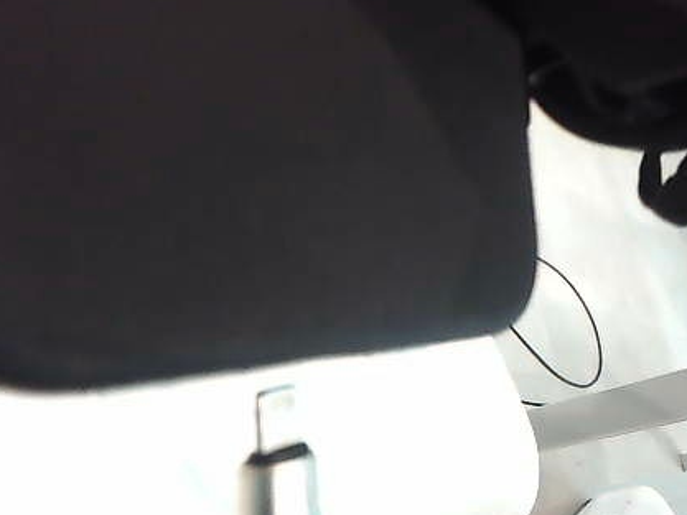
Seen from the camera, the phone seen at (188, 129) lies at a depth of 7.5cm.
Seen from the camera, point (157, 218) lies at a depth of 7.1cm.
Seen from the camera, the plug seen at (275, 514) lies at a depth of 8.2cm.
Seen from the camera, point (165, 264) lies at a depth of 7.1cm.
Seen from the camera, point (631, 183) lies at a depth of 272.1cm.
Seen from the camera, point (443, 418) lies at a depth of 39.7cm.
